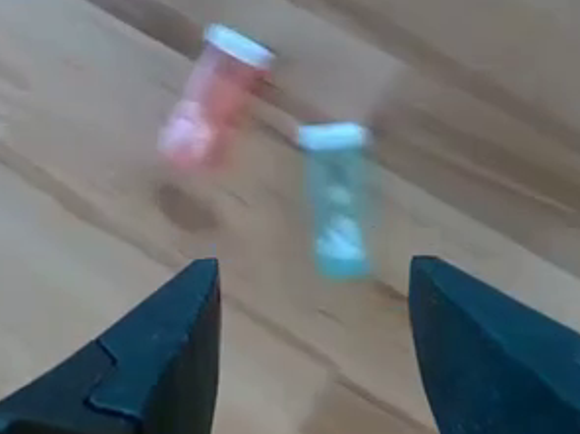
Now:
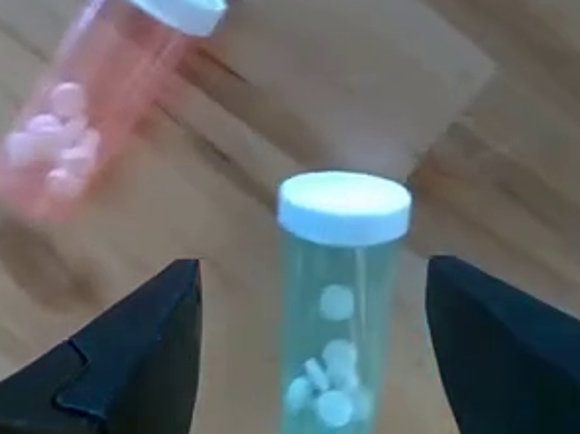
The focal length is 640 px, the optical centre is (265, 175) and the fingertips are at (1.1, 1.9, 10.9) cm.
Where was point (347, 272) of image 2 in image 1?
[342, 172]
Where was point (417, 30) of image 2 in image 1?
[365, 54]
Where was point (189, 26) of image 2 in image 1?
[253, 65]
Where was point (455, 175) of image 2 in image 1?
[395, 122]
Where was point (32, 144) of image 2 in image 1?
[177, 134]
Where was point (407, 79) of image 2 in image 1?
[363, 77]
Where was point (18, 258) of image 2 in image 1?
[170, 205]
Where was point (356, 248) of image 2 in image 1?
[345, 159]
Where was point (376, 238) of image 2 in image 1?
[351, 145]
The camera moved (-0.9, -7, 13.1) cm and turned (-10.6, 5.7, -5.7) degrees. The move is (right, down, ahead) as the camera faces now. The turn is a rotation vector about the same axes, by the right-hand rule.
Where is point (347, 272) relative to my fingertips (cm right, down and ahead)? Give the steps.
In image 1: (342, 172)
Lens distortion: small
Without the rotation = (342, 172) rotated by (10.6, -5.7, 5.7) degrees = (285, 57)
Disparity in y = 57 − 272 = -215 px
Pixels from centre = 57 − 175 = -118 px
Depth = (focal length × move down − pixels from centre × move ahead) ÷ disparity = (640 × (-7) − (-118) × 13.1) ÷ (-215) = (-4480 − (-1545.8)) ÷ (-215) = -2934.2 ÷ (-215) = 13.6 cm
Right of the camera = (x − centre x) × depth ÷ focal length = (347 − 265) × 13.6 ÷ 640 = 1.7 cm
Down from the camera = (y − centre y) × depth ÷ focal length = (272 − 175) × 13.6 ÷ 640 = 2.1 cm
Offset = (right, down, depth) − fingertips = (1.7, 2.1, 13.6) − (1.1, 1.9, 10.9) = (0.6, 0.2, 2.7) cm
Between the fingers? no
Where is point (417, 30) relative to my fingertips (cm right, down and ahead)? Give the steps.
In image 1: (365, 54)
Lens distortion: small
Without the rotation = (365, 54) rotated by (10.6, -5.7, 5.7) degrees = (322, -64)
Disparity in x = 322 − 417 = -95 px
Pixels from centre = 322 − 265 = 57 px
Depth = (focal length × move right − pixels from centre × move ahead) ÷ disparity = (640 × (-0.9) − 57 × 13.1) ÷ (-95) = (-576 − 746.7) ÷ (-95) = -1322.7 ÷ (-95) = 13.9 cm
Right of the camera = (x − centre x) × depth ÷ focal length = (417 − 265) × 13.9 ÷ 640 = 3.3 cm
Down from the camera = (y − centre y) × depth ÷ focal length = (30 − 175) × 13.9 ÷ 640 = -3.1 cm
Offset = (right, down, depth) − fingertips = (3.3, -3.1, 13.9) − (1.1, 1.9, 10.9) = (2.2, -5.0, 3.0) cm
Between the fingers? no
